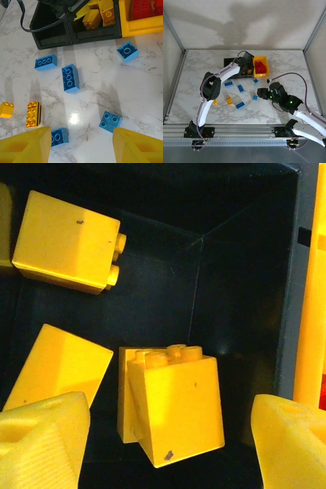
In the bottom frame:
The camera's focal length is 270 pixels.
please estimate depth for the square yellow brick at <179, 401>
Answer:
4.2 inches
